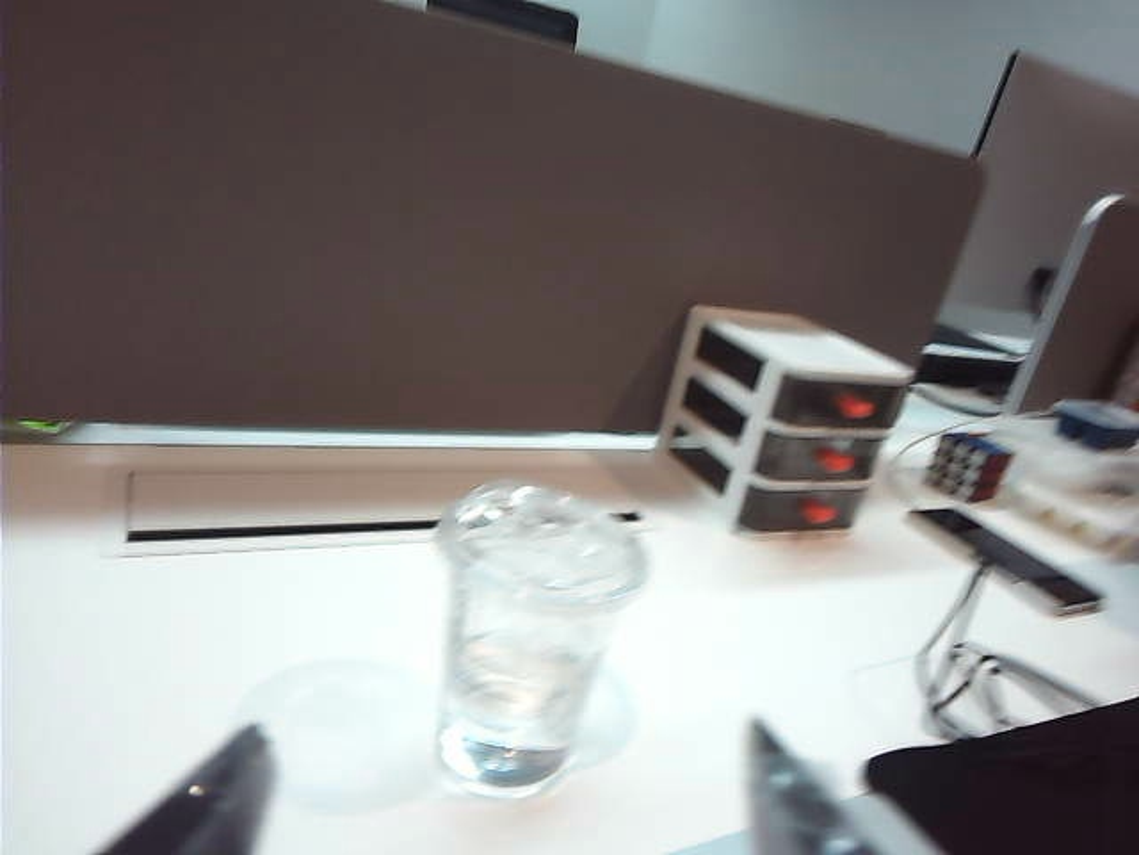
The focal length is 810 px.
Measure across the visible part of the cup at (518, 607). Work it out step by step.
True size ≈ 14.1 cm
Endpoints: (450, 773), (566, 493)
Apparent size = √((566 - 450)² + (773 - 493)²) = 303 px
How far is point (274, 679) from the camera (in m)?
0.41
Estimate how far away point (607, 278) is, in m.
0.69
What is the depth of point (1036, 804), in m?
0.44
